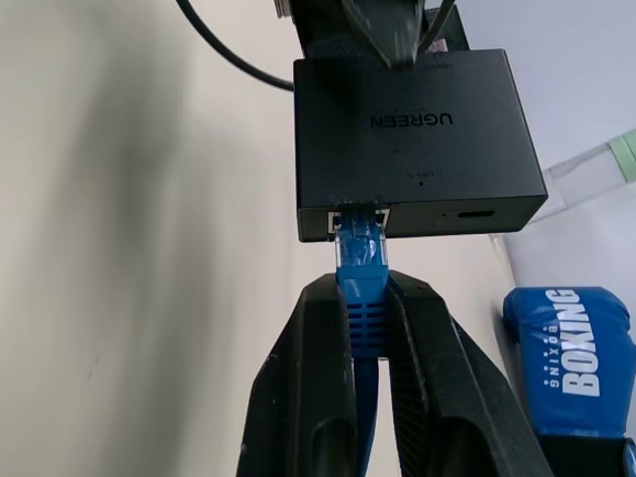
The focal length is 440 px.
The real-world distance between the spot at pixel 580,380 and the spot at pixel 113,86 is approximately 68 centimetres.
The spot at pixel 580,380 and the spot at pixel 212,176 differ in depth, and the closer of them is the spot at pixel 212,176.
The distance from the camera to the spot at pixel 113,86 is 20 centimetres.
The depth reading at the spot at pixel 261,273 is 24 centimetres.
